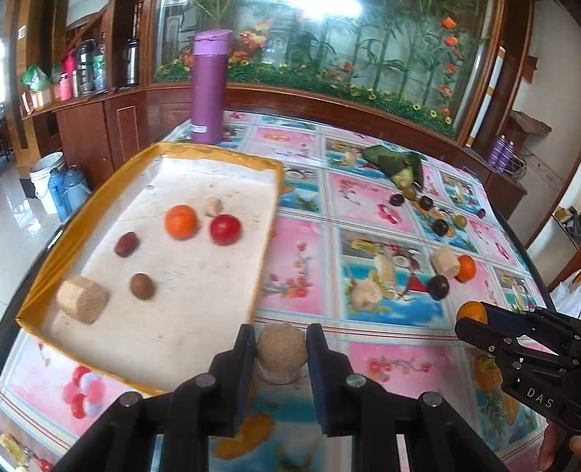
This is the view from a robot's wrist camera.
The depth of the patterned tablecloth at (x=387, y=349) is 199 mm.
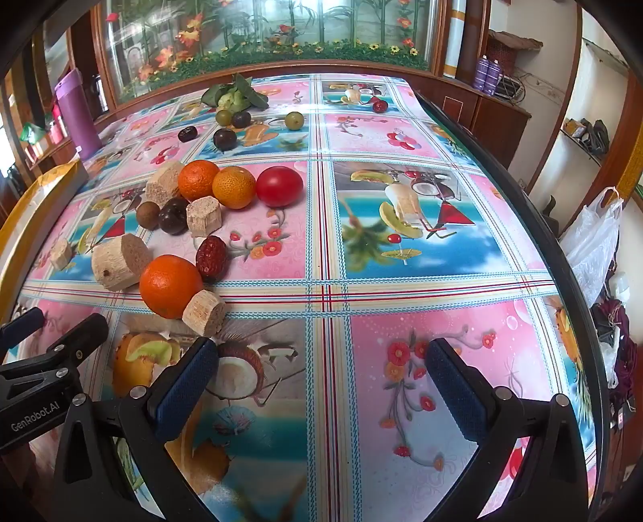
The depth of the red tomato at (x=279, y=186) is 157 mm.
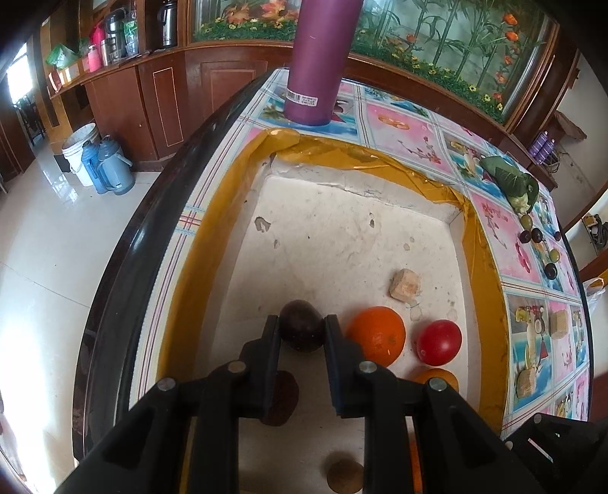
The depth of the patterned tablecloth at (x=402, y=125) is 295 mm.
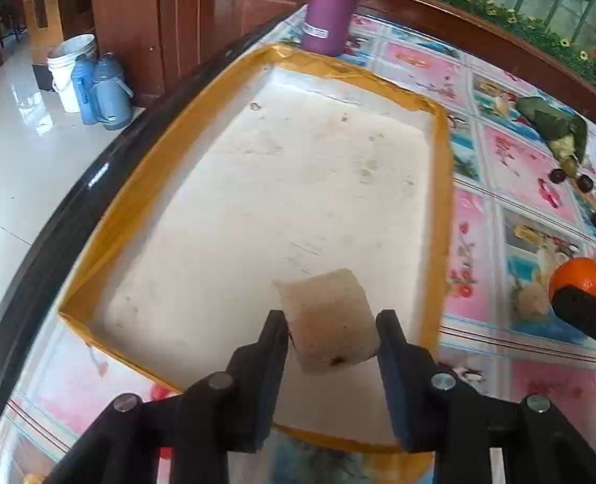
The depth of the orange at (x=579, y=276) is 122 mm.
